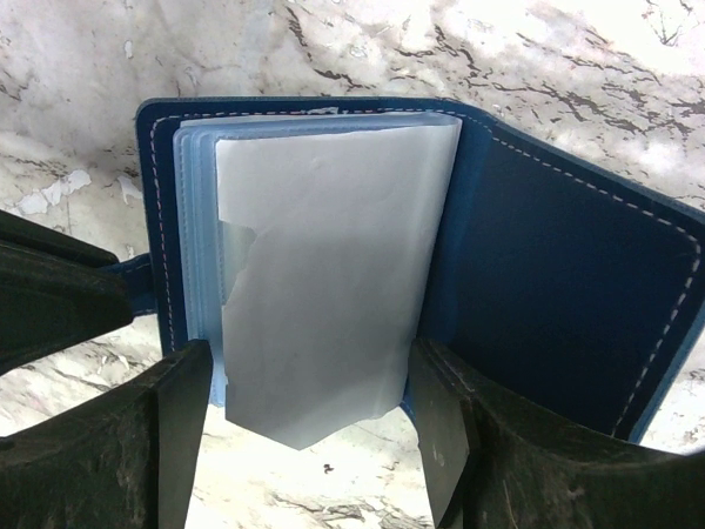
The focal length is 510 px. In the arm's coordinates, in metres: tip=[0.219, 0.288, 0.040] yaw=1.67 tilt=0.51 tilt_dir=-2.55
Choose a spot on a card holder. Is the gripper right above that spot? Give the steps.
Card holder: at (582, 267)
Spot straight below the gripper: (311, 348)
Error right in the picture ≈ 0.065 m
Error up in the picture ≈ 0.038 m
Picture right, in the arm's axes = (cos(yaw), sin(yaw)) = (cos(1.67), sin(1.67)) = (-0.099, 0.995)
Picture up, in the arm's axes = (-sin(yaw), cos(yaw)) = (-0.995, -0.099)
Move = error right * picture right + error up * picture up = 0.065 * (-0.099, 0.995) + 0.038 * (-0.995, -0.099) = (-0.044, 0.061) m
Goal = tip + move = (0.219, 0.288) + (-0.044, 0.061) = (0.175, 0.349) m
Distance to move = sqrt((-0.044)^2 + 0.061^2) = 0.075 m
Lined up (within 0.02 m)? 0.075 >= 0.02, so no
